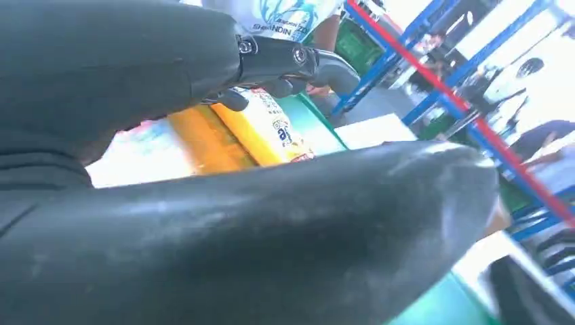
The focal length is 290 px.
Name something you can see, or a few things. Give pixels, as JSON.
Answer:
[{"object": "bottle", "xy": [264, 128]}]

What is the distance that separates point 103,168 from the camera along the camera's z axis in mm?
276

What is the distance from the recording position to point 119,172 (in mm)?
282
